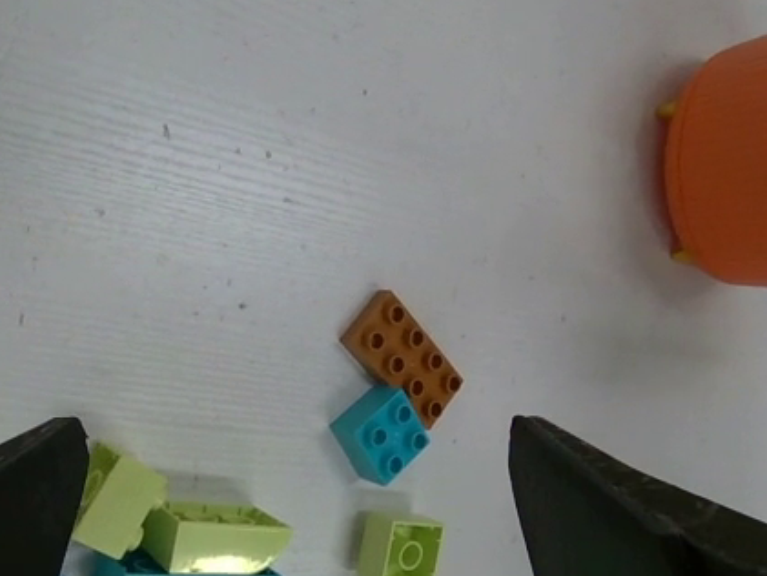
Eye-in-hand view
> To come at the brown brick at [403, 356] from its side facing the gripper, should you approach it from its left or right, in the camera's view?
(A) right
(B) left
B
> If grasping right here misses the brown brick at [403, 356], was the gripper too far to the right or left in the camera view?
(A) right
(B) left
B
